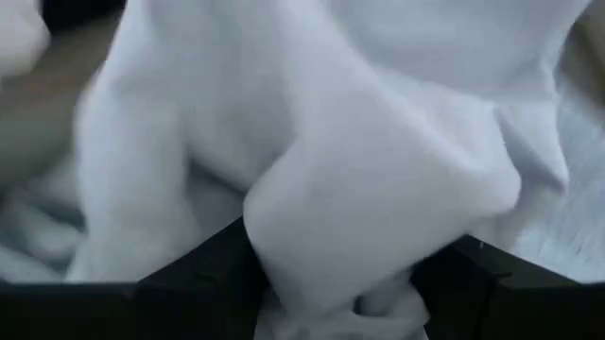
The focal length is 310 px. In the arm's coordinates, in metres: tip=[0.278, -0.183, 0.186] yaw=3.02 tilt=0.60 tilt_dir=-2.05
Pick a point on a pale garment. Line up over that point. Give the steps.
Pale garment: at (321, 264)
Going straight down, the gripper lands at: (331, 222)
Error right in the image ≈ -0.012 m
Error up in the image ≈ -0.011 m
Image right, in the arm's axes = (cos(yaw), sin(yaw)) = (cos(3.02), sin(3.02)) = (-0.993, 0.121)
Image up, in the arm's axes = (-sin(yaw), cos(yaw)) = (-0.121, -0.993)
Move = error right × image right + error up × image up = -0.012 × (-0.993, 0.121) + (-0.011) × (-0.121, -0.993) = (0.013, 0.009) m
Target = tip + move = (0.278, -0.183) + (0.013, 0.009) = (0.291, -0.174) m
Length of the move = √(0.013² + 0.009²) = 0.016 m
Lined up before the move (within 0.02 m)? 0.016 < 0.02, so yes
